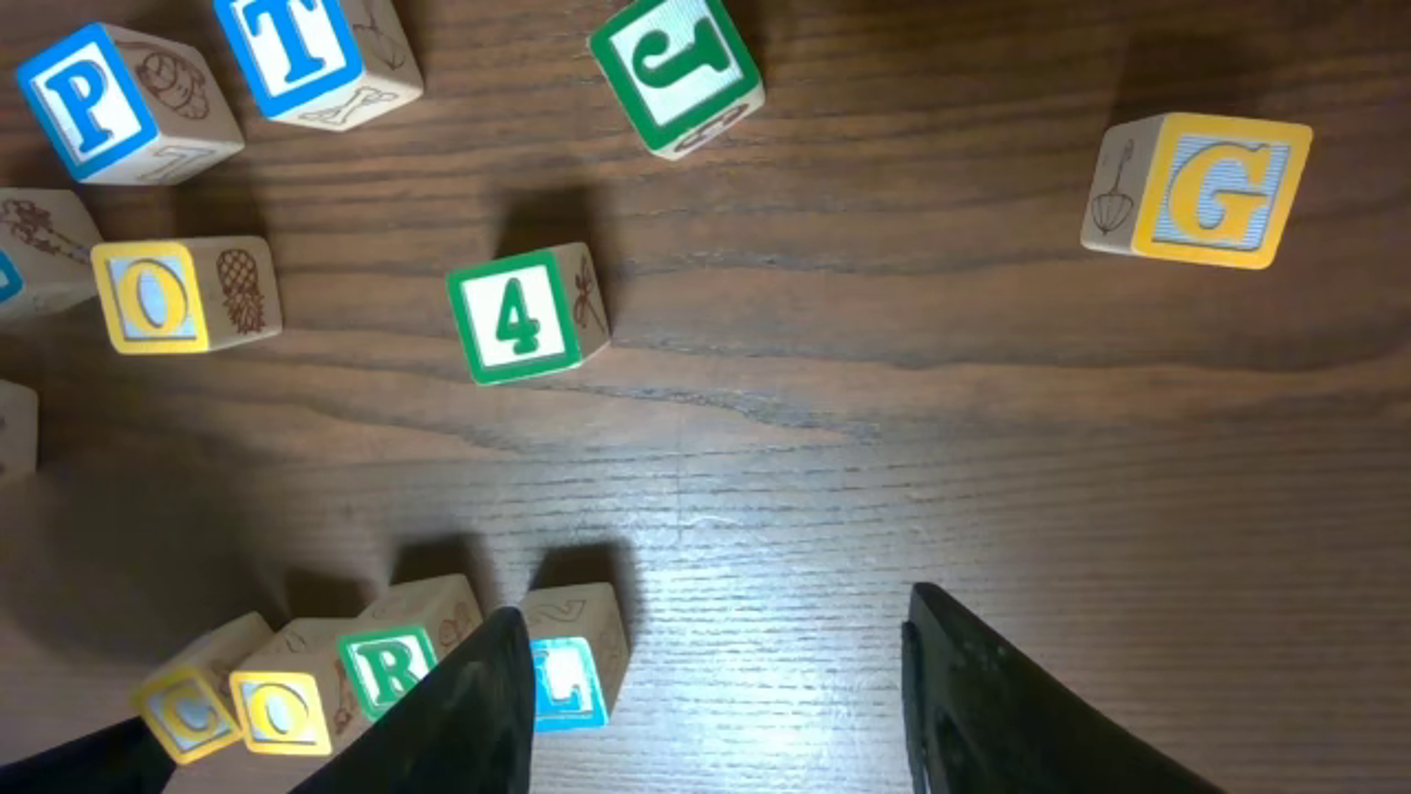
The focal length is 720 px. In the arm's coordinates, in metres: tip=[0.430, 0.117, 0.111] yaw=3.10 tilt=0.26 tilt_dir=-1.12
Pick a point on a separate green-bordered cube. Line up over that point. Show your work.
Separate green-bordered cube: pixel (389, 658)
Spot straight below the gripper: (751, 434)
Error right in the image ≈ -0.103 m
Error up in the image ≈ -0.064 m
Image right, in the arm's axes = (cos(yaw), sin(yaw)) = (cos(3.10), sin(3.10)) = (-0.999, 0.042)
Image up, in the arm's axes = (-sin(yaw), cos(yaw)) = (-0.042, -0.999)
Move = error right × image right + error up × image up = -0.103 × (-0.999, 0.042) + (-0.064) × (-0.042, -0.999) = (0.106, 0.060) m
New position = tip + move = (0.430, 0.117) + (0.106, 0.060) = (0.536, 0.177) m
Length of the move = √(0.106² + 0.060²) = 0.122 m
Lined up before the move (within 0.02 m)? 0.122 ≥ 0.02, so no
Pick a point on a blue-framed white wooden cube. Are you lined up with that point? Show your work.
Blue-framed white wooden cube: pixel (120, 89)
Spot straight below the gripper: (751, 434)
Error right in the image ≈ -0.156 m
Error up in the image ≈ 0.092 m
Image right, in the arm's axes = (cos(yaw), sin(yaw)) = (cos(3.10), sin(3.10)) = (-0.999, 0.042)
Image up, in the arm's axes = (-sin(yaw), cos(yaw)) = (-0.042, -0.999)
Move = error right × image right + error up × image up = -0.156 × (-0.999, 0.042) + 0.092 × (-0.042, -0.999) = (0.152, -0.098) m
New position = tip + move = (0.430, 0.117) + (0.152, -0.098) = (0.582, 0.019) m
Length of the move = √(0.152² + (-0.098)²) = 0.181 m
Lined up (within 0.02 m)? 0.181 ≥ 0.02, so no
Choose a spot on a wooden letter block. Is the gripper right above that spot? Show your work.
Wooden letter block: pixel (1198, 177)
Spot straight below the gripper: (751, 434)
Error right in the image ≈ 0.095 m
Error up in the image ≈ 0.068 m
Image right, in the arm's axes = (cos(yaw), sin(yaw)) = (cos(3.10), sin(3.10)) = (-0.999, 0.042)
Image up, in the arm's axes = (-sin(yaw), cos(yaw)) = (-0.042, -0.999)
Move = error right × image right + error up × image up = 0.095 × (-0.999, 0.042) + 0.068 × (-0.042, -0.999) = (-0.098, -0.064) m
New position = tip + move = (0.430, 0.117) + (-0.098, -0.064) = (0.332, 0.053) m
Length of the move = √((-0.098)² + (-0.064)²) = 0.117 m
Lined up (within 0.02 m)? 0.117 ≥ 0.02, so no
